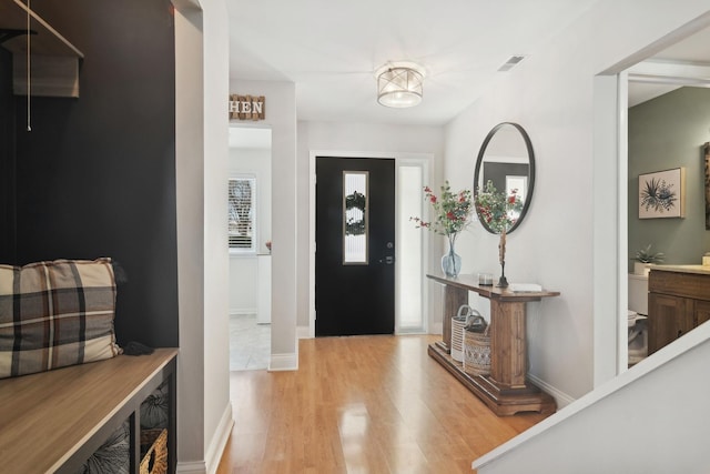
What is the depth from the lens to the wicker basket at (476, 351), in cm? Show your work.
Edge pixels: (486, 327), (486, 375)
True size parallel to the image plane ~ 36.8 cm
Size in pixels = 375 - 327 = 48 px
Focal length ~ 390 px
Depth = focal length * true size / size in pixels = 390 * 36.8 / 48 = 299.0 cm
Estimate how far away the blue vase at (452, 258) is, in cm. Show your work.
Edge pixels: (451, 235), (451, 277)
True size parallel to the image plane ~ 40.5 cm
Size in pixels = 277 - 235 = 42 px
Depth = focal length * true size / size in pixels = 390 * 40.5 / 42 = 376.1 cm
